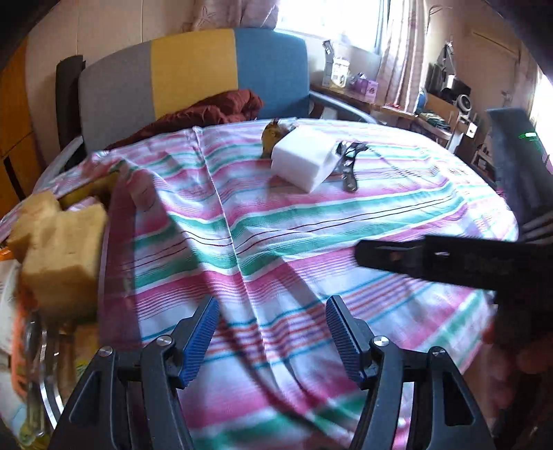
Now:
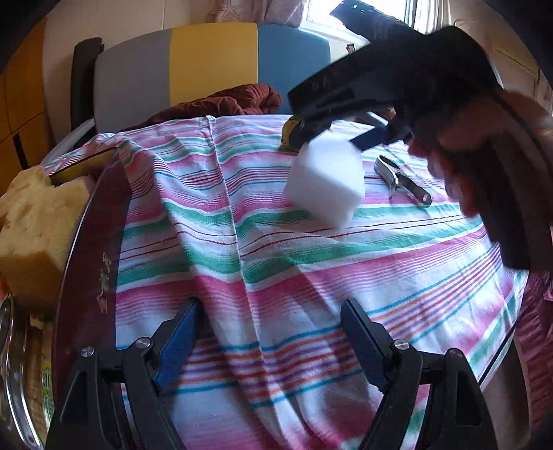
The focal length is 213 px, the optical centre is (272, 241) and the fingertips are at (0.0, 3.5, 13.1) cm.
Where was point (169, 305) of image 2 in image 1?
[183, 297]
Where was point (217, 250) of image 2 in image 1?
[218, 251]
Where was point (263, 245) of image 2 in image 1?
[253, 243]
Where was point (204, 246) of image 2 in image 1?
[207, 248]
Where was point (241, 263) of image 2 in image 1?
[237, 260]
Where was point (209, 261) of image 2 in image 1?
[213, 260]
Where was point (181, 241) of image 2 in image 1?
[189, 245]
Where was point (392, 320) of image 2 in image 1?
[364, 296]
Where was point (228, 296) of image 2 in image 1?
[230, 286]
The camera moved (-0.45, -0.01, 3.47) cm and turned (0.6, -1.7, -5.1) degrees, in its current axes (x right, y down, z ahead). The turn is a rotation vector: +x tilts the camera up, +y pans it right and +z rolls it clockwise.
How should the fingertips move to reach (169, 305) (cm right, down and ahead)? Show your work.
In image 1: (183, 297)
Lens distortion: too large to triangulate
Depth by eye ≈ 11.2 cm
Right of the camera ≈ -6.1 cm
Down from the camera ≈ 3.8 cm
Offset = (right, down, depth) − fingertips = (-6.1, 3.8, 11.2) − (0.0, 3.5, 13.1) = (-6.1, 0.3, -1.9) cm
Would closing now pinch that exact spot? no
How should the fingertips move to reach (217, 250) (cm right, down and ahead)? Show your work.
In image 1: (218, 251)
Lens distortion: small
With the camera's turn undone = (218, 251) rotated by (-0.6, 1.7, 5.1) degrees = (224, 249)
Disparity in x = 224 − 217 = 7 px, too small to triangulate
Depth by eye ≈ 13.3 cm
Right of the camera = (x − centre x) × depth / focal length = (217 − 272) × 13.3 / 213 = -3.4 cm
Down from the camera = (y − centre y) × depth / focal length = (250 − 241) × 13.3 / 213 = 0.6 cm
Offset = (right, down, depth) − fingertips = (-3.4, 0.6, 13.3) − (0.0, 3.5, 13.1) = (-3.4, -2.9, 0.2) cm
Would closing now pinch that exact spot? no
